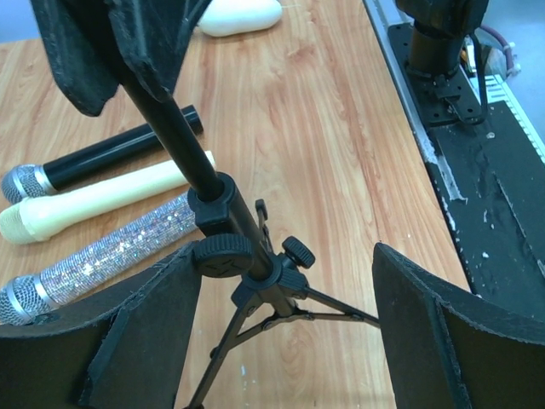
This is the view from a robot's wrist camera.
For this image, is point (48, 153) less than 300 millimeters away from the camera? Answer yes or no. no
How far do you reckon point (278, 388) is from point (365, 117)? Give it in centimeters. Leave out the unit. 32.3
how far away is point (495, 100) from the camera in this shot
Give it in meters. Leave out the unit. 0.433
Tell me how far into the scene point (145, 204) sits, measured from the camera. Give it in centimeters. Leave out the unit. 42.8
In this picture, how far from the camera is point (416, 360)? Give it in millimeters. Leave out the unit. 97
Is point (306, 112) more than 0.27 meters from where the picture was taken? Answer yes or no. yes
